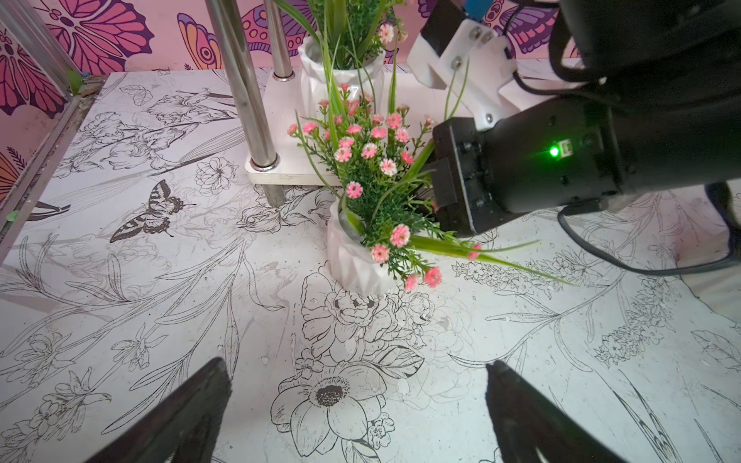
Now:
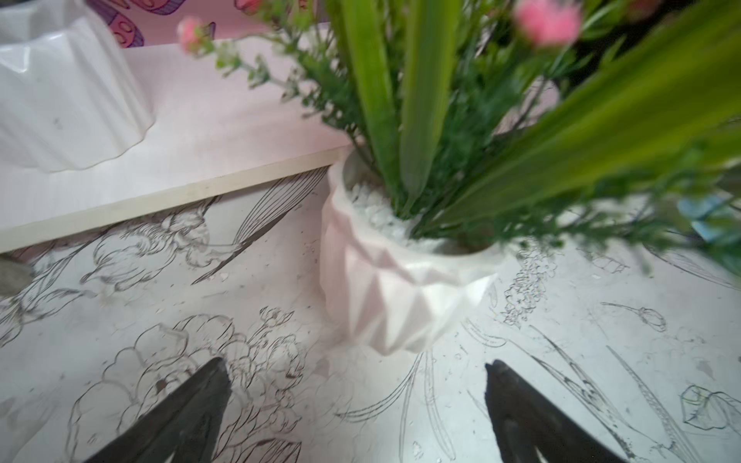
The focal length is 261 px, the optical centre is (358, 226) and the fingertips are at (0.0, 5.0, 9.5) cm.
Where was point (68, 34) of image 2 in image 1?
[373, 82]
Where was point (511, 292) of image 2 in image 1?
[609, 338]
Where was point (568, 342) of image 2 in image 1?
[653, 398]
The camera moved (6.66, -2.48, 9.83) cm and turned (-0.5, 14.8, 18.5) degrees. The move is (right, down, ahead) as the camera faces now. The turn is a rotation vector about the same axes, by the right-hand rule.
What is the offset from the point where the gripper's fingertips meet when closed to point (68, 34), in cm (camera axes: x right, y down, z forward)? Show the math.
Same point in image 1: (373, 82)
Lens distortion: small
With the camera's turn undone = (373, 82) rotated by (0.5, -14.8, -18.5) degrees = (256, 87)
Shift in x = 256 - 68 = 188 px
Pixels from centre = 256 - 358 = -102 px
Depth = (focal length * move right - pixels from centre * move ahead) / shift = (261 * 6.66 - (-102) * 9.83) / 188 = (1738.26 - (-1002.66)) / 188 = 2740.92 / 188 = 14.6 cm
Right of the camera ~ -16.3 cm
Down from the camera ~ -10.1 cm
From the fingertips = (right, down, depth) - fingertips = (-16.3, -10.1, 14.6) - (0.0, 5.0, 9.5) = (-16.3, -15.1, 5.1) cm
Between the fingers? no
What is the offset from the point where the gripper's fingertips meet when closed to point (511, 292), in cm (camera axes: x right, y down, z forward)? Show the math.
Same point in image 1: (609, 338)
Lens distortion: small, but non-square pixels can throw off triangulation
Depth by eye ~ 22.8 cm
Right of the camera ~ 13.5 cm
Down from the camera ~ 5.4 cm
From the fingertips = (right, down, depth) - fingertips = (13.5, 5.4, 22.8) - (0.0, 5.0, 9.5) = (13.5, 0.4, 13.3) cm
Between the fingers? no
